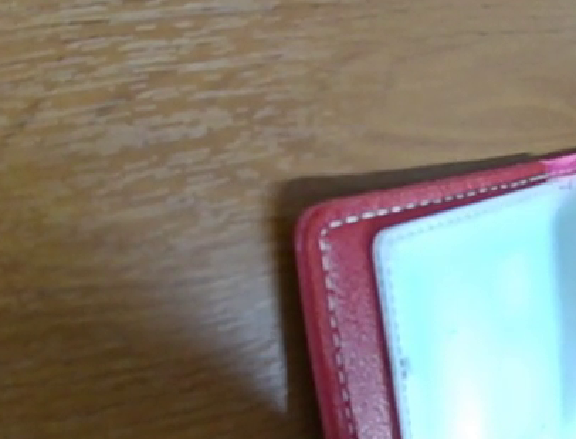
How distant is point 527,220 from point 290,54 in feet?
0.165

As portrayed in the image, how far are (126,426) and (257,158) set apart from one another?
4.2 centimetres

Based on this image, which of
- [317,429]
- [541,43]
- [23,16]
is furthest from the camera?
[541,43]

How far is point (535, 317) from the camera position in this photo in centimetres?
10.0

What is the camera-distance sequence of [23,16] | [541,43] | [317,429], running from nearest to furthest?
1. [23,16]
2. [317,429]
3. [541,43]

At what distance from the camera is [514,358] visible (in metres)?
0.099

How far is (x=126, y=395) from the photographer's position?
0.077m

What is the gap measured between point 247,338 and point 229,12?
46mm

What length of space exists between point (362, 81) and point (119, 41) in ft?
0.125

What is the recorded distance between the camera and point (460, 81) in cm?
10.1

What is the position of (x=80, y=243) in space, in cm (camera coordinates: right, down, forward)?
(-2.7, 0.3, 7.4)

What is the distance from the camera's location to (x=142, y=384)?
78 millimetres

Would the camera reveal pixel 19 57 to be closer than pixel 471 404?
Yes

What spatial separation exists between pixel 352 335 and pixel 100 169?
43mm

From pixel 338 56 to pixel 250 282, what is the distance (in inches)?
1.43

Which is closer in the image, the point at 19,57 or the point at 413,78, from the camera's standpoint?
the point at 19,57

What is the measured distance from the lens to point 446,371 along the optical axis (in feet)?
0.306

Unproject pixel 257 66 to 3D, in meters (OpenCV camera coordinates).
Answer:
(-0.005, -0.022, 0.084)

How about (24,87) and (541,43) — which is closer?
(24,87)

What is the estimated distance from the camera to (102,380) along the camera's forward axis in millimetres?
76

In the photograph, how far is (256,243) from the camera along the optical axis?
85 millimetres

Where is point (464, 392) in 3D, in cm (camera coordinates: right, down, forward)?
(2.9, 2.9, 9.5)

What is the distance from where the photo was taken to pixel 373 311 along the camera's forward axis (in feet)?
0.289
